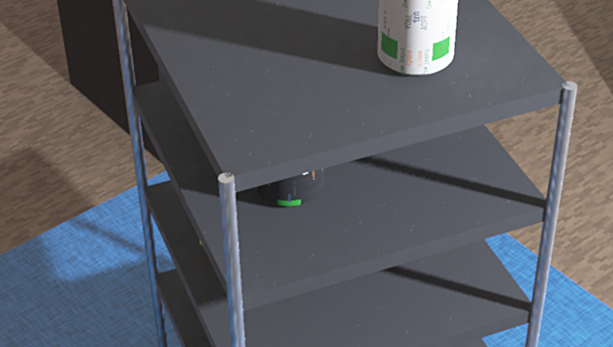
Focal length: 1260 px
distance camera to the spot at pixel (x=142, y=342): 1.80 m
farther from viewpoint the spot at pixel (x=269, y=306) vs the spot at pixel (x=226, y=181): The spot at pixel (x=269, y=306)
which farther the spot at pixel (x=402, y=317) or the spot at pixel (x=474, y=118): The spot at pixel (x=402, y=317)
the spot at pixel (x=308, y=195) distance from viewpoint: 1.16 m
distance from camera to the spot at pixel (x=495, y=316): 1.25 m
